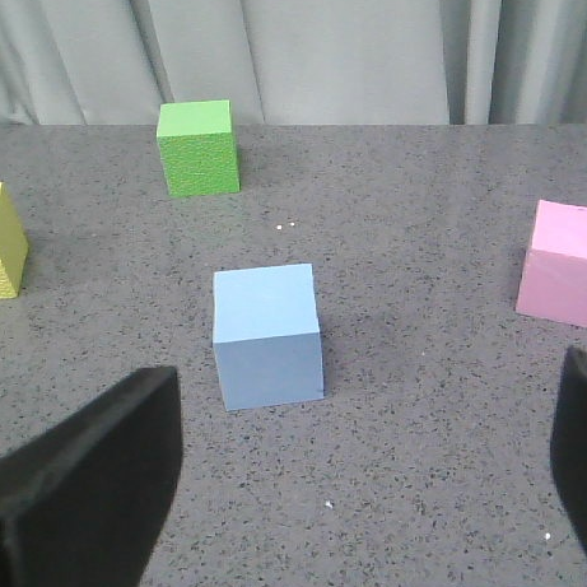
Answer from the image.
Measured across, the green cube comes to 0.061 metres.
